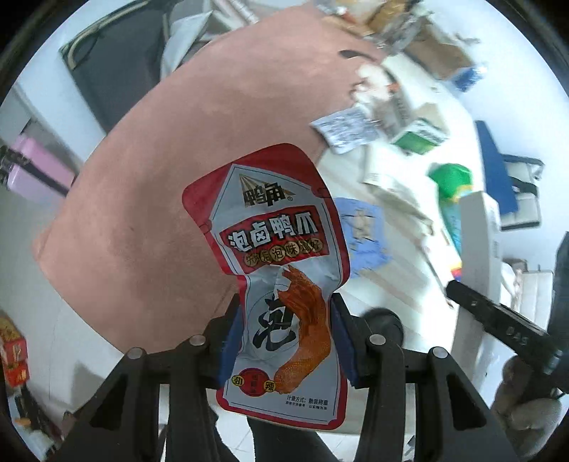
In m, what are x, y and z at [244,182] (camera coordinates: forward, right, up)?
(0.109, -0.025, 0.031)

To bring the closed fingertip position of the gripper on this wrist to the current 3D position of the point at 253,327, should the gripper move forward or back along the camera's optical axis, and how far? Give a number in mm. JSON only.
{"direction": "back", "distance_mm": 25}

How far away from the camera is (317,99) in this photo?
14.98 inches

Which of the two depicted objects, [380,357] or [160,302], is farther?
[160,302]

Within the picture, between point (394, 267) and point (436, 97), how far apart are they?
76.1cm

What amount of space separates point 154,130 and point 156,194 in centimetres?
12.3

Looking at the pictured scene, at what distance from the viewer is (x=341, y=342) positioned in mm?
86

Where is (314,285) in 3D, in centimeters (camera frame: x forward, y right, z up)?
(11.3, 1.2, -2.2)

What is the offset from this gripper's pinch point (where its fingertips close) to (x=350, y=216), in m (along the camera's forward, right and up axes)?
(0.211, 0.094, 0.077)

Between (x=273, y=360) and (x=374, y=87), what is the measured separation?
64.0 cm

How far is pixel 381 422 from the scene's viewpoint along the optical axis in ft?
0.13

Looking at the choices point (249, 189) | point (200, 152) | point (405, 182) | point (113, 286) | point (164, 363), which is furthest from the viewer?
point (405, 182)

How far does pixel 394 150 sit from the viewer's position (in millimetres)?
412

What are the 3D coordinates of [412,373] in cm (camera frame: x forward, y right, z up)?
(6.2, 4.4, -4.8)

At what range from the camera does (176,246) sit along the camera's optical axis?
26.5cm

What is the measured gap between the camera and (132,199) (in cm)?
25.6

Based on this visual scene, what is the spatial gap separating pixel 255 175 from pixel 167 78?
0.43 m

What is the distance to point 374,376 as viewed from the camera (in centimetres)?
6.1

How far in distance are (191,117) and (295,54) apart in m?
0.33

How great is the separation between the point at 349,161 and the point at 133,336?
45.3 cm

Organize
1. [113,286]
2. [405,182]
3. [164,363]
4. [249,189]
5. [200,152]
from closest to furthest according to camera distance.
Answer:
1. [164,363]
2. [249,189]
3. [113,286]
4. [200,152]
5. [405,182]

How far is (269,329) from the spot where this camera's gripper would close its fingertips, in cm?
3.0

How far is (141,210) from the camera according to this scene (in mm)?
258

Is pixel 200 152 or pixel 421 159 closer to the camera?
pixel 200 152

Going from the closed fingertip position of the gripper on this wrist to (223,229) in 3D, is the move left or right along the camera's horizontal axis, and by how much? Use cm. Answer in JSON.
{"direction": "left", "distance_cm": 3.6}

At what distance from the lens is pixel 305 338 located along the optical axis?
101 mm
